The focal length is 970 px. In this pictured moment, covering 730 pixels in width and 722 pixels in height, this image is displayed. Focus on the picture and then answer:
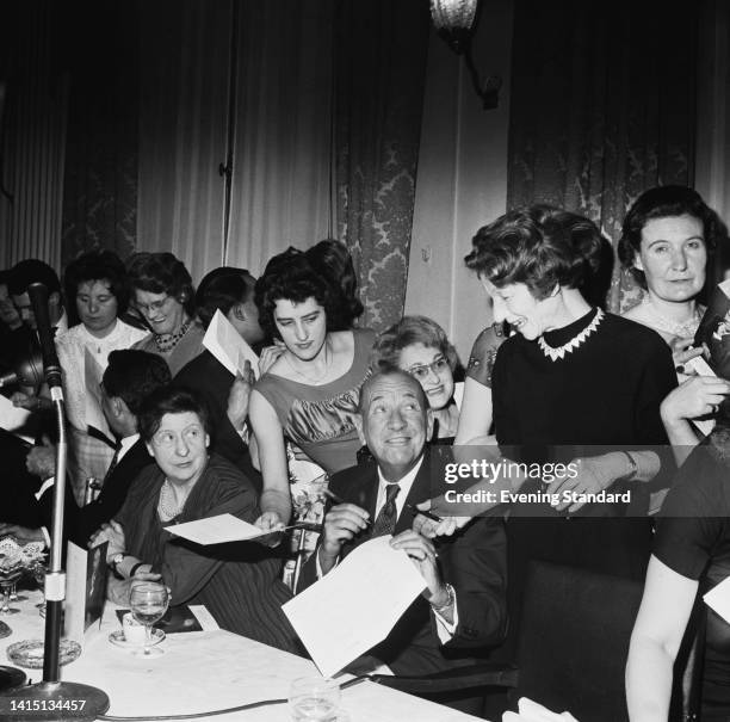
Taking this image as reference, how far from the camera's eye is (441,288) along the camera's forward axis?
426cm

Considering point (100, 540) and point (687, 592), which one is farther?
point (100, 540)

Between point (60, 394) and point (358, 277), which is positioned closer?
point (60, 394)

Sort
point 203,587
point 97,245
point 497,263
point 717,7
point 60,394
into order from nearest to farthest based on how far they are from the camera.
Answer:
point 60,394, point 497,263, point 203,587, point 717,7, point 97,245

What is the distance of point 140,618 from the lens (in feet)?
6.48

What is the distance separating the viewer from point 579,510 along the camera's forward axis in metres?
2.28

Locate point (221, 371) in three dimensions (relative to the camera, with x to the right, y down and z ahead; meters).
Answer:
(-0.50, 0.04, 3.37)

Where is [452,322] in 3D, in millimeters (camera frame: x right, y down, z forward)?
(385, -168, 4242)

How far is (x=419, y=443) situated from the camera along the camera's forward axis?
2.44 m

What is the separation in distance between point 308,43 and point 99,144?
163cm

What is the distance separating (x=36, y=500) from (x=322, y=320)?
1.28 metres

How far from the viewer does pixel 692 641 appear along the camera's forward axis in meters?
1.78

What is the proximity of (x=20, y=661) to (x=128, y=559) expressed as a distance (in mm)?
704

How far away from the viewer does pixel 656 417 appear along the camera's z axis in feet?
7.30

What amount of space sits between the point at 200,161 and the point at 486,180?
6.08 ft

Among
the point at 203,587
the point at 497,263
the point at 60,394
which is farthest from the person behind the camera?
the point at 203,587

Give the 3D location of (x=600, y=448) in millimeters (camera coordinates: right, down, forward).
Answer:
(544, 201, 2230)

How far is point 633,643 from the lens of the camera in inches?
65.6

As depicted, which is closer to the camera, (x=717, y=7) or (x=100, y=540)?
(x=100, y=540)

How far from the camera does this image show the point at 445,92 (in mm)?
4207

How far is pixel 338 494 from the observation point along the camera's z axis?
2.56 m

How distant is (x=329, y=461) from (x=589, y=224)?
1108 mm

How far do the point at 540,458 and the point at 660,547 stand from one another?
0.63 m
